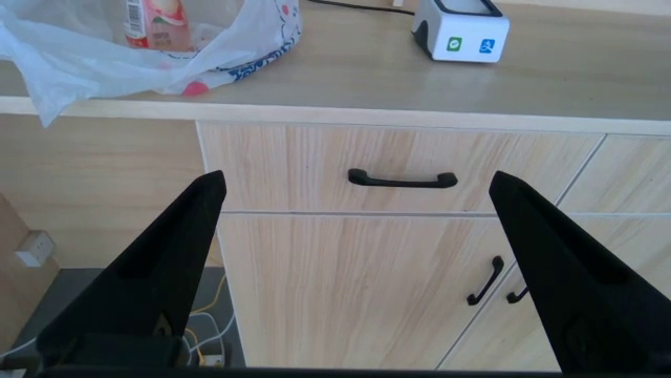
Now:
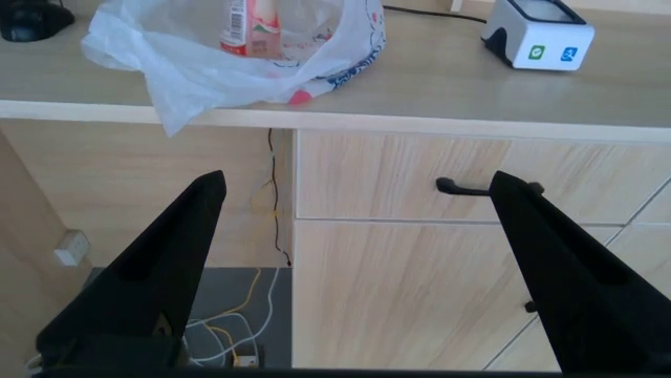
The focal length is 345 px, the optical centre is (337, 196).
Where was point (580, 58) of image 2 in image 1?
[499, 50]
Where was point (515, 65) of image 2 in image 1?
[434, 57]
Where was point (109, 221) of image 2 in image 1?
[72, 221]
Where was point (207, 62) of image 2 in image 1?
[87, 52]
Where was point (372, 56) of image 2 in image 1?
[283, 48]
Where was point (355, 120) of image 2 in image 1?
[250, 110]
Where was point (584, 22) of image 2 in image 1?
[501, 14]
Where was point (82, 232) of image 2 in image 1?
[46, 233]
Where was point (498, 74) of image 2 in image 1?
[419, 65]
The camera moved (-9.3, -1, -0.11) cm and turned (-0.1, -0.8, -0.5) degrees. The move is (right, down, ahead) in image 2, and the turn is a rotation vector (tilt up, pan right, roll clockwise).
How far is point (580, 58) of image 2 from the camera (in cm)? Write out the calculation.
In image 1: (499, 50)
Lens distortion: small
Corrected for the turn = (499, 50) rotated by (0.1, 0.8, 0.5) degrees = (506, 50)
Shift in x = 506 - 580 = -74 px
Pixels from centre = 506 - 337 = 169 px
Depth = (focal length * move right - pixels from centre * move ahead) / shift = (345 * (-9.3) - 169 * (-0.11)) / (-74) = (-3208.5 - (-18.59)) / (-74) = -3189.91 / (-74) = 43.1 cm
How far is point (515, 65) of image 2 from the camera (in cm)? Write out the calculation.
In image 1: (434, 57)
Lens distortion: small
Corrected for the turn = (434, 57) rotated by (0.1, 0.8, 0.5) degrees = (441, 57)
Shift in x = 441 - 515 = -74 px
Pixels from centre = 441 - 337 = 104 px
Depth = (focal length * move right - pixels from centre * move ahead) / shift = (345 * (-9.3) - 104 * (-0.11)) / (-74) = (-3208.5 - (-11.44)) / (-74) = -3197.06 / (-74) = 43.2 cm
